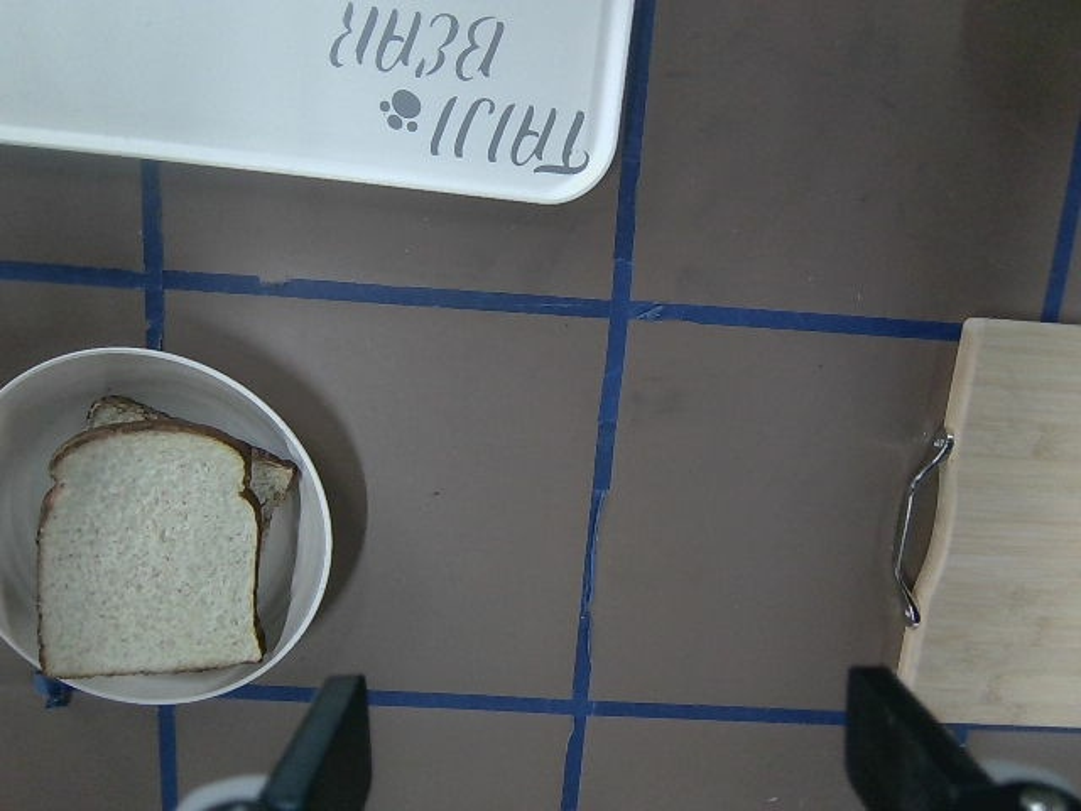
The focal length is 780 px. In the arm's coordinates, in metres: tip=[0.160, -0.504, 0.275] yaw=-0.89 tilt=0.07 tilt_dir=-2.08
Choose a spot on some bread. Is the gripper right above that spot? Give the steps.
Bread: pixel (147, 531)
Spot straight below the gripper: (554, 433)
Offset right in the image ≈ -0.206 m
Offset up in the image ≈ -0.038 m
Image right, in the arm's axes = (cos(yaw), sin(yaw)) = (cos(-0.89), sin(-0.89)) = (0.629, -0.777)
Image up, in the arm's axes = (-sin(yaw), cos(yaw)) = (0.777, 0.629)
Move = offset right · image right + offset up · image up = -0.206 · (0.629, -0.777) + (-0.038) · (0.777, 0.629) = (-0.159, 0.136) m
New position = tip + move = (0.160, -0.504) + (-0.159, 0.136) = (0.001, -0.368) m
Length of the move = √((-0.159)² + 0.136²) = 0.209 m
Lined up (within 0.02 m)? 0.209 ≥ 0.02, so no
